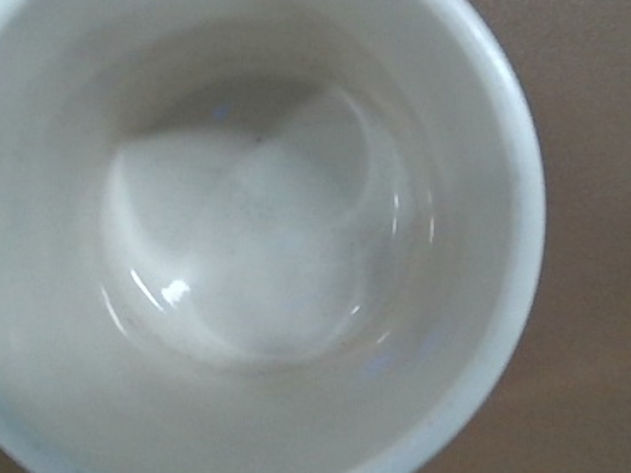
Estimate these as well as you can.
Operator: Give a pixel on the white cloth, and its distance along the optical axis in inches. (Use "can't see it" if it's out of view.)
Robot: can't see it
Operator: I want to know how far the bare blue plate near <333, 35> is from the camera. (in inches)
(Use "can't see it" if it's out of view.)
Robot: can't see it
